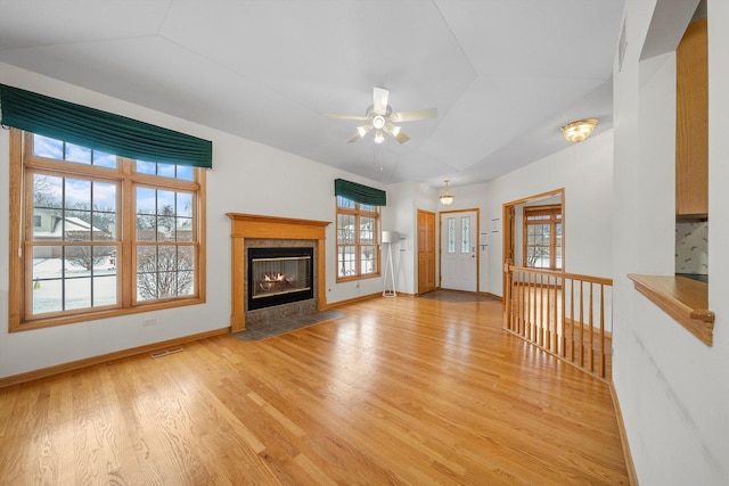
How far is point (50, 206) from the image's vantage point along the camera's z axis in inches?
102

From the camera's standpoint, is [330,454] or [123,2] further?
[123,2]

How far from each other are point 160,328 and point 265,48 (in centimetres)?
322

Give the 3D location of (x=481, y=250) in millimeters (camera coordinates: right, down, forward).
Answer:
(2855, 195, 6539)

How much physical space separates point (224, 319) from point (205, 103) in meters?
2.75

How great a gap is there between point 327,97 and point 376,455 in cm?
333

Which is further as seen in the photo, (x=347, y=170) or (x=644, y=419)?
(x=347, y=170)

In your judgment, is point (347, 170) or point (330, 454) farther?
point (347, 170)

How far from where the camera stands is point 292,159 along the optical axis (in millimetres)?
4539

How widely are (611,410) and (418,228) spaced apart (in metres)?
4.84

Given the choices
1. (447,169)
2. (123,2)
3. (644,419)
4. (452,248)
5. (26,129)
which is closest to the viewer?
(644,419)

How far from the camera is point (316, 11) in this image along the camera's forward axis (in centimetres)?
204

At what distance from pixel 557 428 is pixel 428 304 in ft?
11.9

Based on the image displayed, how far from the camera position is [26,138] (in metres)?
2.47

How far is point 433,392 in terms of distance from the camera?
221cm

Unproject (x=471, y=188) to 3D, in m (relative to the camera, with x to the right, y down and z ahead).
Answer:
(2.67, -1.37, 6.71)

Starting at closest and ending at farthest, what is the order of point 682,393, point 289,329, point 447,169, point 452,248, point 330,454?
point 682,393, point 330,454, point 289,329, point 447,169, point 452,248

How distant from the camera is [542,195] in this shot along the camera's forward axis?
187 inches

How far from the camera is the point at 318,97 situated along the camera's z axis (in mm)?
3094

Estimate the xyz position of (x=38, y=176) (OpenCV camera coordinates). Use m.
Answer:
(-3.10, -0.63, 2.54)

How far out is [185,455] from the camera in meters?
1.56

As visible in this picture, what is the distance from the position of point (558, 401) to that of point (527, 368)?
55 cm

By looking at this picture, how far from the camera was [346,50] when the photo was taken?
238 cm
